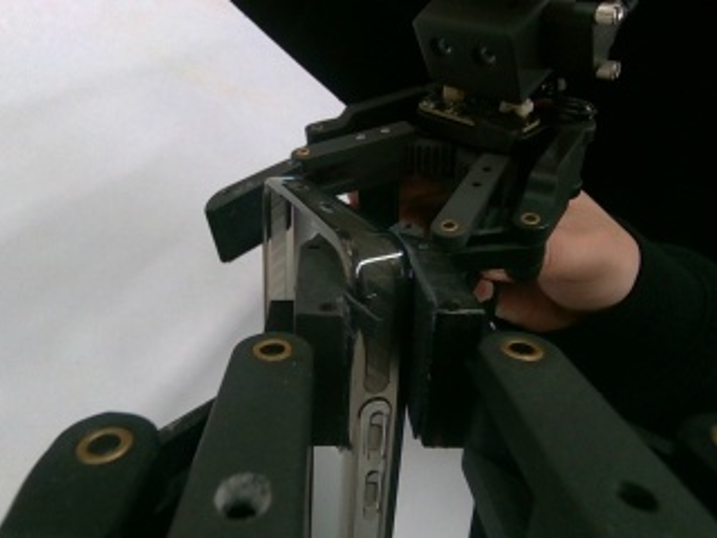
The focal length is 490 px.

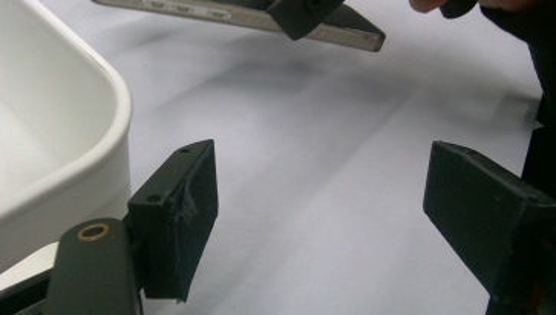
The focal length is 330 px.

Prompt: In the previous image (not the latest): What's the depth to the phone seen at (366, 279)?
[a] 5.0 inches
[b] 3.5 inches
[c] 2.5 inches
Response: [b]

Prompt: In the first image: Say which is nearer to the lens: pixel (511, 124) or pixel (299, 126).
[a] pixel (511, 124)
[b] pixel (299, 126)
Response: [a]

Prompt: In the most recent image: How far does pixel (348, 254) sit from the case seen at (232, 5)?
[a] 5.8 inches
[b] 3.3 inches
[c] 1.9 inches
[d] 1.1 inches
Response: [a]

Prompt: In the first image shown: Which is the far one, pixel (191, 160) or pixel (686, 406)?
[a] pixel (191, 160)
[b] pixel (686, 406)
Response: [a]

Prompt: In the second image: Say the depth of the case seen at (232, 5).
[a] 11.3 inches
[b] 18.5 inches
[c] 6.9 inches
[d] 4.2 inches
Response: [c]

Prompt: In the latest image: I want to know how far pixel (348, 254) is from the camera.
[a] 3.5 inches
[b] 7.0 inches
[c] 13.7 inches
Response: [b]

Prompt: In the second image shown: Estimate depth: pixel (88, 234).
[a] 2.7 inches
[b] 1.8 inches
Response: [a]

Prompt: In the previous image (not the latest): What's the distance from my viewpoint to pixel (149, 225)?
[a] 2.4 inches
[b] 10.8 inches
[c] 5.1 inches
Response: [b]

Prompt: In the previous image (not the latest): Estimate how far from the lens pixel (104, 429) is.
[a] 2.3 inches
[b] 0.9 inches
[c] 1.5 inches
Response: [a]

